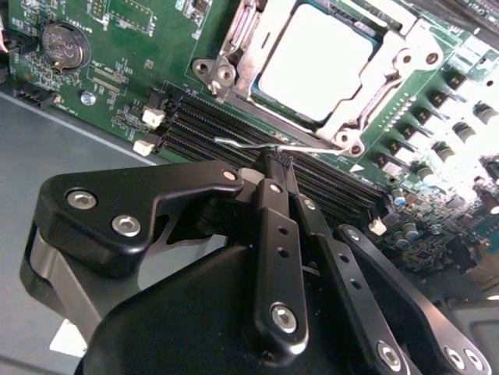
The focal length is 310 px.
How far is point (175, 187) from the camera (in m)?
0.092
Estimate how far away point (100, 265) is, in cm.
6.8
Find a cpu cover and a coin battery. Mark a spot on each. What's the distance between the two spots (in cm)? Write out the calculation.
Cpu cover: at (401, 58), depth ≈ 13.7 cm
Coin battery: at (64, 44), depth ≈ 15.1 cm
Offset in the image plane ≈ 16.1 cm
Depth offset = 15.1 - 13.7 = 1.4 cm
Straight-line distance = sqrt(offset in the image plane^2 + depth offset^2) = sqrt(16.1^2 + 1.4^2) = 16.2 cm
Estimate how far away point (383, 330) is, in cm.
7.2
